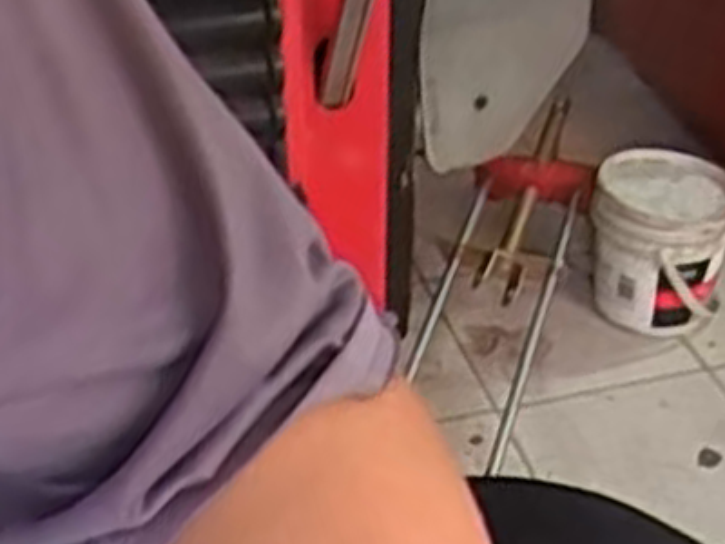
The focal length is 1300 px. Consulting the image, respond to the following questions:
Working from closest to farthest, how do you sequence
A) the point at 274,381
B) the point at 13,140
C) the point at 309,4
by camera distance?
the point at 13,140 → the point at 274,381 → the point at 309,4

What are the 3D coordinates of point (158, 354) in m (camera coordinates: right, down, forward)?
(-0.044, 0.018, 0.278)

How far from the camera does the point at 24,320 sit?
0.846 ft

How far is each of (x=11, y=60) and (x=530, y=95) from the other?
85.3 cm

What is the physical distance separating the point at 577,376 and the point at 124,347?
0.955m

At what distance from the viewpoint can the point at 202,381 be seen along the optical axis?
278 millimetres

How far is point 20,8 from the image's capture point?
0.833ft

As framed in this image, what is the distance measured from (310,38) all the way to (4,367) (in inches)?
26.98

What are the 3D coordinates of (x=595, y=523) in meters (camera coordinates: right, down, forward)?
(0.066, 0.071, 0.370)

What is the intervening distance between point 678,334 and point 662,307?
30 mm

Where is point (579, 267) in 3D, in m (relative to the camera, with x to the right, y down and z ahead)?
(0.209, -0.004, 1.273)

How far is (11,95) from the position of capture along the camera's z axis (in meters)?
0.247

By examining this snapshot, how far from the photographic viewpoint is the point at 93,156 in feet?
0.865

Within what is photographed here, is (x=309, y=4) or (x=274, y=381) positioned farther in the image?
(x=309, y=4)

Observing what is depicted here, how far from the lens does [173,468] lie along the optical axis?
28.2 cm

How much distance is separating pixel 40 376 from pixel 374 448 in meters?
0.075

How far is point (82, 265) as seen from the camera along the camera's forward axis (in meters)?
0.264

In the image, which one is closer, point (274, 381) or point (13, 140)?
point (13, 140)

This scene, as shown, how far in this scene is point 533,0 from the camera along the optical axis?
1.032 metres

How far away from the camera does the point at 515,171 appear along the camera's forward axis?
120.1 centimetres

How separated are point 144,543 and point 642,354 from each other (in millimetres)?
941

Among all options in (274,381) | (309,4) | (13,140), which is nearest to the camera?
(13,140)
